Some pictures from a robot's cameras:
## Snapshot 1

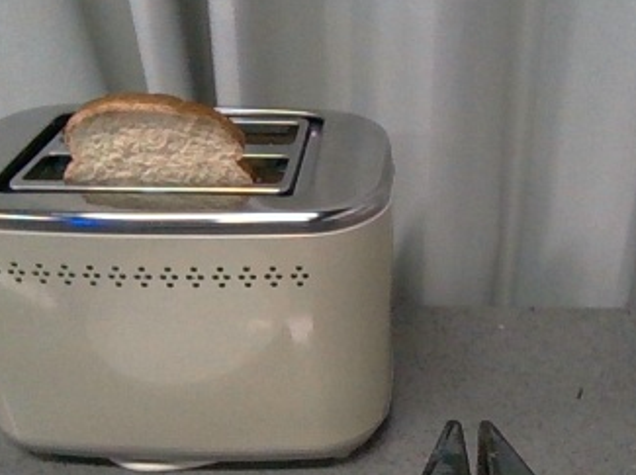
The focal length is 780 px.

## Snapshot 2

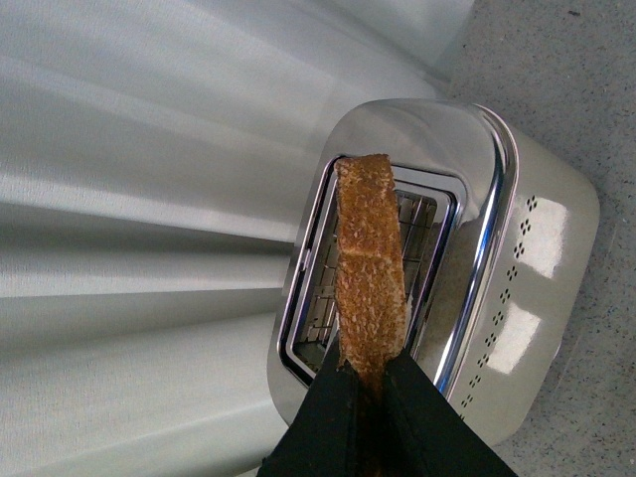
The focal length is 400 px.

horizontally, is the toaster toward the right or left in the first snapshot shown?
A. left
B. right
A.

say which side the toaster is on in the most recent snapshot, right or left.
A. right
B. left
A.

